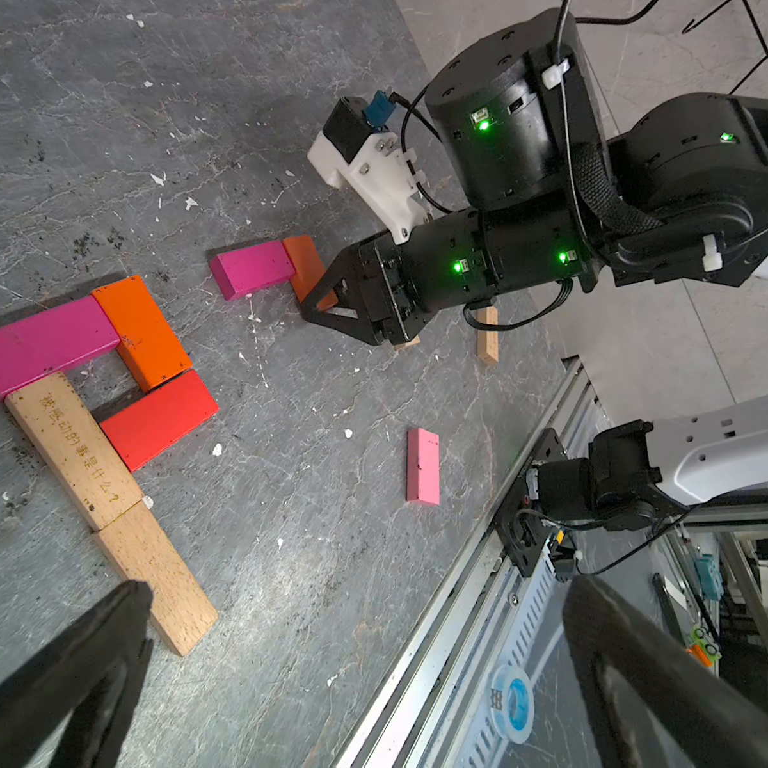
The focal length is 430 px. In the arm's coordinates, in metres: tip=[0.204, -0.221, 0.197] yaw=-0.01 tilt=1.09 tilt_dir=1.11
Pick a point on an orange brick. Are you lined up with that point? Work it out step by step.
Orange brick: at (154, 356)
Going straight down, the gripper lands at: (133, 600)
Offset right in the image ≈ -0.019 m, ignoring height (the point only appears right of the landing spot because of the viewpoint)
Offset up in the image ≈ 0.118 m
Image right, in the arm's axes = (cos(yaw), sin(yaw)) = (cos(-0.01), sin(-0.01)) = (1.000, -0.010)
Image up, in the arm's axes = (-sin(yaw), cos(yaw)) = (0.010, 1.000)
Move = offset right × image right + offset up × image up = -0.019 × (1.000, -0.010) + 0.118 × (0.010, 1.000) = (-0.018, 0.118) m
New position = tip + move = (0.204, -0.221) + (-0.018, 0.118) = (0.186, -0.103) m
Distance to move = √((-0.018)² + 0.118²) = 0.119 m
Lined up (within 0.02 m)? 0.119 ≥ 0.02, so no
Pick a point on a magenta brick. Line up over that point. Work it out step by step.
Magenta brick: at (69, 334)
Going straight down, the gripper lands at: (133, 600)
Offset right in the image ≈ -0.061 m
Offset up in the image ≈ 0.114 m
Image right, in the arm's axes = (cos(yaw), sin(yaw)) = (cos(-0.01), sin(-0.01)) = (1.000, -0.010)
Image up, in the arm's axes = (-sin(yaw), cos(yaw)) = (0.010, 1.000)
Move = offset right × image right + offset up × image up = -0.061 × (1.000, -0.010) + 0.114 × (0.010, 1.000) = (-0.060, 0.115) m
New position = tip + move = (0.204, -0.221) + (-0.060, 0.115) = (0.144, -0.106) m
Distance to move = √((-0.060)² + 0.115²) = 0.130 m
Lined up to begin with (within 0.02 m)? 0.130 ≥ 0.02, so no
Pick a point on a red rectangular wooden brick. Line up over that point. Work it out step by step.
Red rectangular wooden brick: at (159, 420)
Going straight down, the gripper lands at: (133, 600)
Offset right in the image ≈ -0.010 m, ignoring height (the point only appears right of the landing spot because of the viewpoint)
Offset up in the image ≈ 0.084 m
Image right, in the arm's axes = (cos(yaw), sin(yaw)) = (cos(-0.01), sin(-0.01)) = (1.000, -0.010)
Image up, in the arm's axes = (-sin(yaw), cos(yaw)) = (0.010, 1.000)
Move = offset right × image right + offset up × image up = -0.010 × (1.000, -0.010) + 0.084 × (0.010, 1.000) = (-0.009, 0.084) m
New position = tip + move = (0.204, -0.221) + (-0.009, 0.084) = (0.195, -0.137) m
Distance to move = √((-0.009)² + 0.084²) = 0.084 m
Lined up to begin with (within 0.02 m)? 0.084 ≥ 0.02, so no
